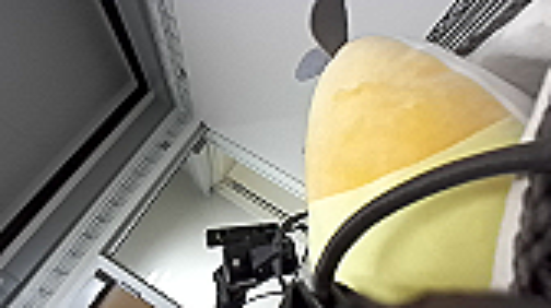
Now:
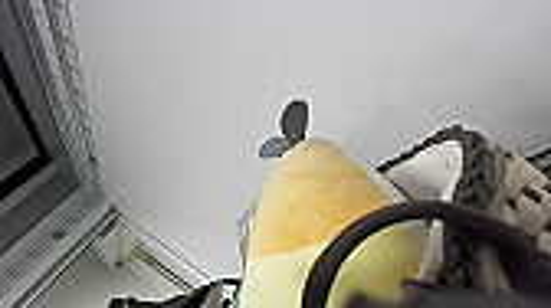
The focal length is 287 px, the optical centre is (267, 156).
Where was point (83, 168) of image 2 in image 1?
[176, 87]
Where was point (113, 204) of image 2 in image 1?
[201, 119]
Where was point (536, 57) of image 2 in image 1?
out of view
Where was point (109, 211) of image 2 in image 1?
[199, 126]
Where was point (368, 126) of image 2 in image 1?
out of view
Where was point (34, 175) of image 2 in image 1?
[137, 103]
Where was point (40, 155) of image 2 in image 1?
[140, 85]
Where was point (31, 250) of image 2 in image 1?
[148, 158]
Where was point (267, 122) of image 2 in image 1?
out of view
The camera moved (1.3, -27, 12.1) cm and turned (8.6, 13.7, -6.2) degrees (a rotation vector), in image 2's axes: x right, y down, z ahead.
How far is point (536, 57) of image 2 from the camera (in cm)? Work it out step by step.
Same point in image 1: out of view, so can't triangulate
Depth by eye: about 30.2 cm
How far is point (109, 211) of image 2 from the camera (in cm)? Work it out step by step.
Same point in image 1: (199, 126)
Lens distortion: small
Without the rotation = (199, 126) rotated by (-8.6, -13.7, 6.2) degrees = (123, 157)
Shift in y = 157 - 211 = -54 px
Pixels from centre = 157 - 156 = 1 px
Depth = (focal length * move down - pixels from centre * move ahead) / shift = (287 * (-27) - 1 * 12.1) / (-54) = (-7749 - 12.1) / (-54) = -7761.1 / (-54) = 143.7 cm
